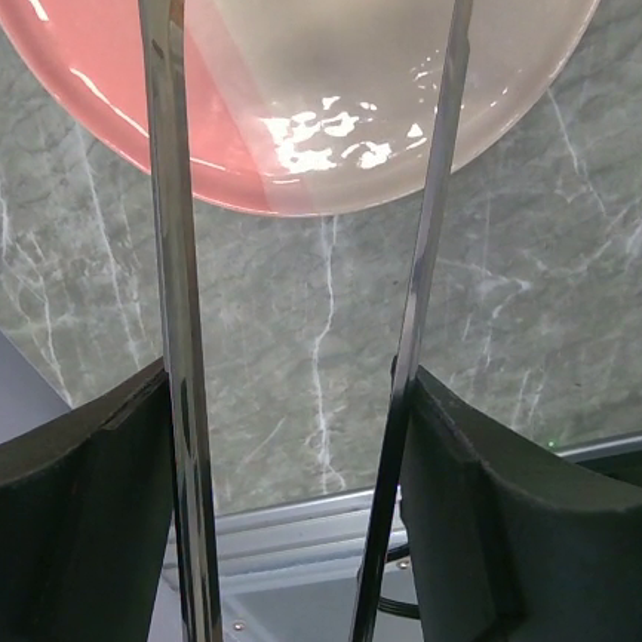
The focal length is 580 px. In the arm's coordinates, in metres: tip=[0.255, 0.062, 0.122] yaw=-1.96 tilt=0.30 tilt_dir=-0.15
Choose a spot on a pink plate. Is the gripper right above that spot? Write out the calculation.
Pink plate: at (315, 40)
Where the gripper would land: (322, 202)
Error right in the image ≈ -0.004 m
Error up in the image ≈ 0.059 m
Image right, in the arm's axes = (cos(yaw), sin(yaw)) = (cos(-1.96), sin(-1.96)) = (-0.379, -0.925)
Image up, in the arm's axes = (-sin(yaw), cos(yaw)) = (0.925, -0.379)
Move = error right × image right + error up × image up = -0.004 × (-0.379, -0.925) + 0.059 × (0.925, -0.379) = (0.056, -0.019) m
Goal = tip + move = (0.255, 0.062) + (0.056, -0.019) = (0.311, 0.043) m
Length of the move = √(0.056² + (-0.019)²) = 0.059 m
Lined up (within 0.02 m)? 0.059 ≥ 0.02, so no
